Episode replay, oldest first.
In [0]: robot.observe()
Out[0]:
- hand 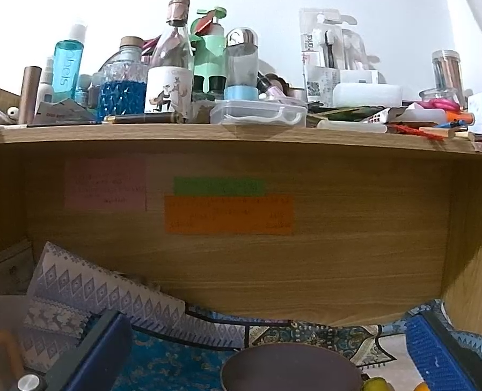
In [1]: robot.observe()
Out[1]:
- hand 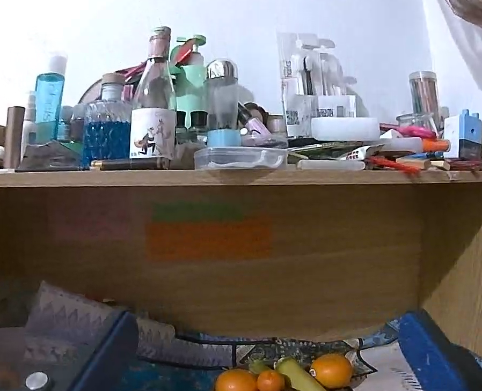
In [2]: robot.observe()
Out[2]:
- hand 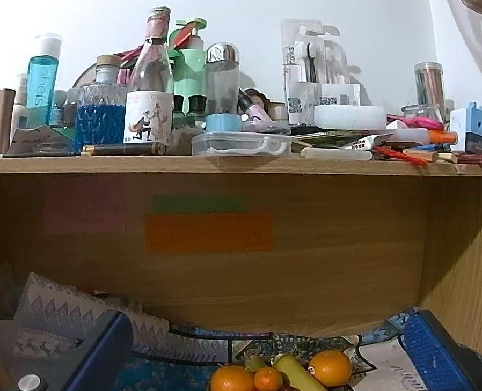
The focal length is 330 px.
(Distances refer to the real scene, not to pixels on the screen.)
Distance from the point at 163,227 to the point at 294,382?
30.3 cm
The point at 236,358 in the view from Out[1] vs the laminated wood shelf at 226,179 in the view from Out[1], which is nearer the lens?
The laminated wood shelf at 226,179 in the view from Out[1]
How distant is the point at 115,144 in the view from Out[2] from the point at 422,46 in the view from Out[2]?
62.7 cm
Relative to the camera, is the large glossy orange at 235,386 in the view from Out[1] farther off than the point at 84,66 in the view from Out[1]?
Nope
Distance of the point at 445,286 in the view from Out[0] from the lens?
53.6 cm
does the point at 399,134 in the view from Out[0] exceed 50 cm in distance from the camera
Nope
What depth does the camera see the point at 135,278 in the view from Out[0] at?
51.8 cm
